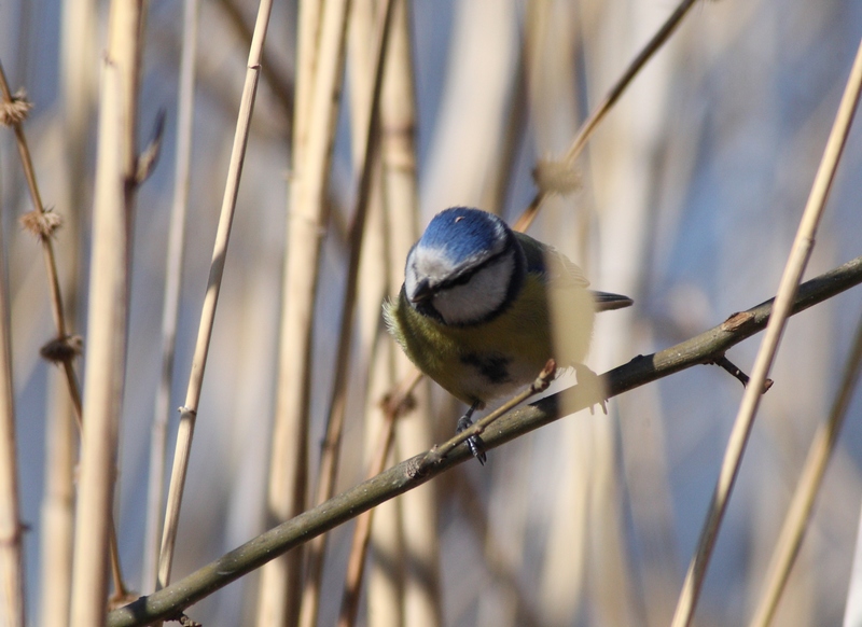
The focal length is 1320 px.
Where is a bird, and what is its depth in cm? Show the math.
Location: (489, 308)
Opposite edges: (399, 293), (627, 306)
Size in pixels = sqrt((627 - 399)^2 + (306 - 293)^2) = 228 px
Real size ≈ 7.2 cm
Distance = focal length * real size / size in pixels = 1320 * 7.2 / 228 = 41.7 cm
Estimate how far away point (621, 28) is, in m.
0.486
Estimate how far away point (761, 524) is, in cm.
53.0
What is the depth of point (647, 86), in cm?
48.7
